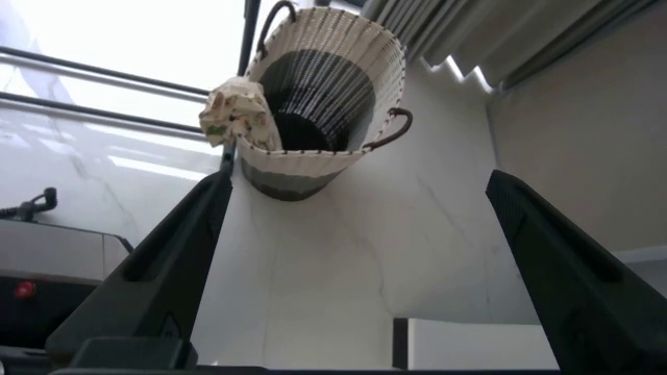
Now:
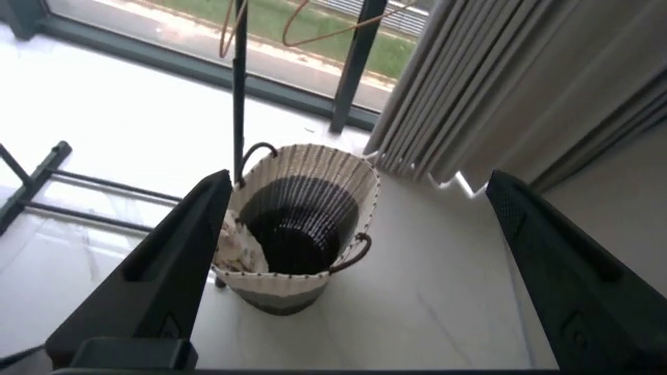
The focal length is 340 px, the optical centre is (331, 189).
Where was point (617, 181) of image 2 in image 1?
[608, 59]
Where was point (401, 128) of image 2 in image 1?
[403, 0]
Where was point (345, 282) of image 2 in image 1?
[352, 169]
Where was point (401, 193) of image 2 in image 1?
hidden
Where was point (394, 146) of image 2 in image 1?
[392, 22]
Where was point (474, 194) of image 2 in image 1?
[464, 77]
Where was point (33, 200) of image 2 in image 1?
out of view
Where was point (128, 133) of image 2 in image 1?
out of view
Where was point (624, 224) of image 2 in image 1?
[611, 100]
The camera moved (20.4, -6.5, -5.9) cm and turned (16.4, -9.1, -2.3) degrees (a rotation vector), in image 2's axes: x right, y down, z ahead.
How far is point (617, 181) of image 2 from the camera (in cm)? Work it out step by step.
Same point in image 1: (608, 59)
Lens distortion: small
With the camera's turn undone = (608, 59) rotated by (-16.4, 9.1, 2.3) degrees = (692, 164)
Disparity in x = 692 - 617 = 75 px
Pixels from centre = 692 - 331 = 361 px
Depth = (focal length * move right - pixels from centre * move ahead) / disparity = (340 * 20.4 - 361 * (-5.9)) / 75 = (6936 - (-2129.9)) / 75 = 9065.9 / 75 = 120.9 cm
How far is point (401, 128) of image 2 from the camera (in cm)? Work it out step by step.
Same point in image 1: (403, 0)
Lens distortion: small
With the camera's turn undone = (403, 0) rotated by (-16.4, 9.1, 2.3) degrees = (456, 111)
Disparity in x = 456 - 401 = 55 px
Pixels from centre = 456 - 331 = 125 px
Depth = (focal length * move right - pixels from centre * move ahead) / disparity = (340 * 20.4 - 125 * (-5.9)) / 55 = (6936 - (-737.5)) / 55 = 7673.5 / 55 = 139.5 cm
